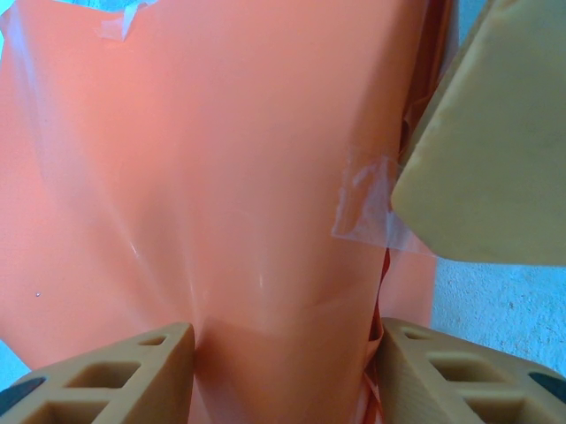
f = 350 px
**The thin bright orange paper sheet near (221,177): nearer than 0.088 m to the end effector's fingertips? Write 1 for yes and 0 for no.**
1

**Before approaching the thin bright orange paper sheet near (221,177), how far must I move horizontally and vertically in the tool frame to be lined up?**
0.018 m to the left, then 0.036 m up

